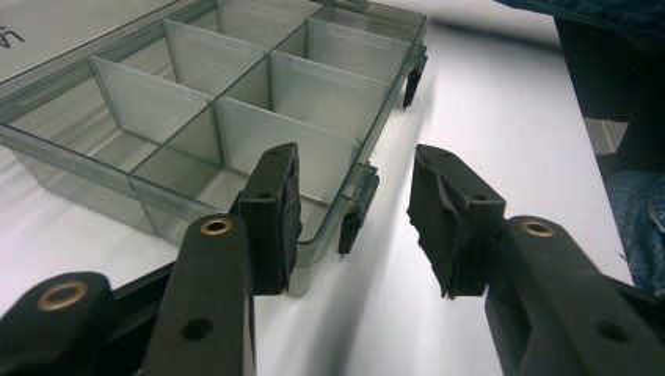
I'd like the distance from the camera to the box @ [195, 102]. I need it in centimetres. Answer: 14.6
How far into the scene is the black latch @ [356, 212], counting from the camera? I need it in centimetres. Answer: 12.4
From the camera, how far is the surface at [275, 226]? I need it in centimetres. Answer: 7.4
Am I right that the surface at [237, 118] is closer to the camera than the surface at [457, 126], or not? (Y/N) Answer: Y.
